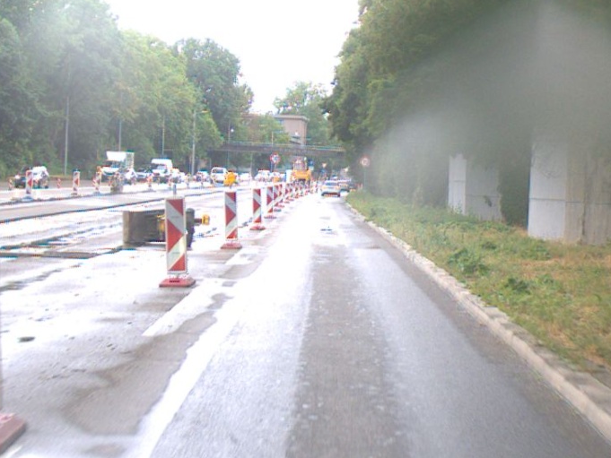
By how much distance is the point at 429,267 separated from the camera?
993 inches

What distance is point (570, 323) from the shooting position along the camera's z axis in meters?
13.5

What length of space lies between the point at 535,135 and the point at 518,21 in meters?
7.37

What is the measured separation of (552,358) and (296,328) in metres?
4.17

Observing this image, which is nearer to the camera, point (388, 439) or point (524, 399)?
point (388, 439)

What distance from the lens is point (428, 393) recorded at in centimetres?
1064

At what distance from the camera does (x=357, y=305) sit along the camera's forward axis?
1828cm

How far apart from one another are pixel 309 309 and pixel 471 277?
5.12 m

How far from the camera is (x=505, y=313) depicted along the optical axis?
1561cm

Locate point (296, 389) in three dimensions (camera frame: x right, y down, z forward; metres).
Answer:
(-0.06, 1.12, 10.69)

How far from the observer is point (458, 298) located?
19140mm

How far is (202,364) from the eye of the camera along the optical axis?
1244 centimetres

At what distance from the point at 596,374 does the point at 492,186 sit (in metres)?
40.4

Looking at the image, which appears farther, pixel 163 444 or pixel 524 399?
pixel 524 399

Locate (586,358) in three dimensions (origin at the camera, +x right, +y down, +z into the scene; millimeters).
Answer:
(2203, 967, 11277)

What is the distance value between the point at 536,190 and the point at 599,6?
29681mm

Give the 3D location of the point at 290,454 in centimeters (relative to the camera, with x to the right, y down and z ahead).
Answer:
(-8, 121, 822)

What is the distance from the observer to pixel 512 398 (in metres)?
10.3

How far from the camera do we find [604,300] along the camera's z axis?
16946 millimetres

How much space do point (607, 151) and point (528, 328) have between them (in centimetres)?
186
